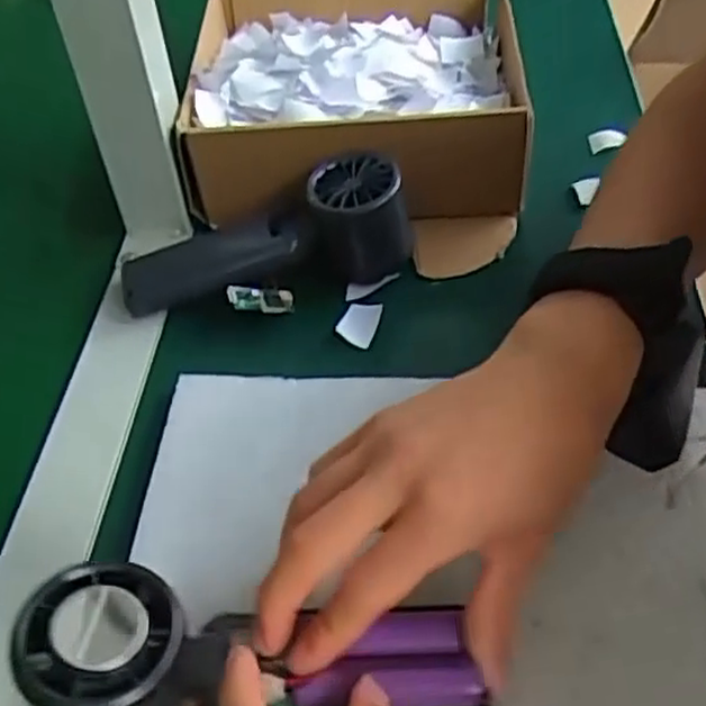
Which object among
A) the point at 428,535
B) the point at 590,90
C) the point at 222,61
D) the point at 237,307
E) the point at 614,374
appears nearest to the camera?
the point at 428,535

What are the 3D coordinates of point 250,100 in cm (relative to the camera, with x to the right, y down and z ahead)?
(-6.1, -15.0, 48.7)

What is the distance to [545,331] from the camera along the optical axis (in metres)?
0.318

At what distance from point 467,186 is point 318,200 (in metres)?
0.096

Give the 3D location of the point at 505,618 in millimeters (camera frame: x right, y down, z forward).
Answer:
(55, 95, 291)

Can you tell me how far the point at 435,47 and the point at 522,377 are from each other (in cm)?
34.3

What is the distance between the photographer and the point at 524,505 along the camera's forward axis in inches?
11.09

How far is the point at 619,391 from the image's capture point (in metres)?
0.309

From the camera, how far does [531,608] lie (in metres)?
0.326

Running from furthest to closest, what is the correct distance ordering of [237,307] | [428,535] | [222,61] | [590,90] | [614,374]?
[590,90] → [222,61] → [237,307] → [614,374] → [428,535]

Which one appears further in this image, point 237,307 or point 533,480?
point 237,307

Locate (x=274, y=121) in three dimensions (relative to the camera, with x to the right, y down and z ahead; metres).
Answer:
(-0.046, -0.136, 0.484)

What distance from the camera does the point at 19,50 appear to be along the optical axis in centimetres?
102.4

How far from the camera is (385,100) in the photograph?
1.628 feet

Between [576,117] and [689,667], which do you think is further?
[576,117]

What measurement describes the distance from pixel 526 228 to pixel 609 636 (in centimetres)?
25.9

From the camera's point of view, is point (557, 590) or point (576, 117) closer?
point (557, 590)

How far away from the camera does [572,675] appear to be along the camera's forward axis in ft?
1.023

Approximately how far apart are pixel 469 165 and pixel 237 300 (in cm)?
15.4

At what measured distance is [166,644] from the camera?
10.77 inches

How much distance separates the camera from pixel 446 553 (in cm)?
27.2

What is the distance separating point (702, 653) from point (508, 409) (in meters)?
0.122

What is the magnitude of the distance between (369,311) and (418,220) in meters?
0.080
